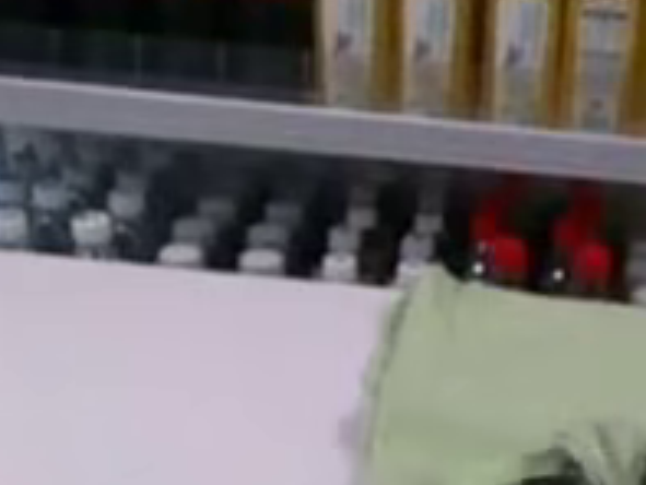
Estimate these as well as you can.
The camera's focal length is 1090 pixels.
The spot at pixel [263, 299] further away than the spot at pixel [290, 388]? Yes.
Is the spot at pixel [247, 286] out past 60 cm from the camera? No.
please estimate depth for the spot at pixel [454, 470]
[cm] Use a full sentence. The z-distance from the camera to the spot at pixel [454, 470] is 30.4 cm.
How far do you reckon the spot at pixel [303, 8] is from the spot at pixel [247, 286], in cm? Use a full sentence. The Euclidean distance from the spot at pixel [303, 8] to the spot at pixel [247, 286] measures 55.7 cm.
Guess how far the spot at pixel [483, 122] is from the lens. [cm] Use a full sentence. The spot at pixel [483, 122] appears at a camera distance of 92.5 cm.
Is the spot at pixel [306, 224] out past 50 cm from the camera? Yes.
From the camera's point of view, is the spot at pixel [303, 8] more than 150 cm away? No.
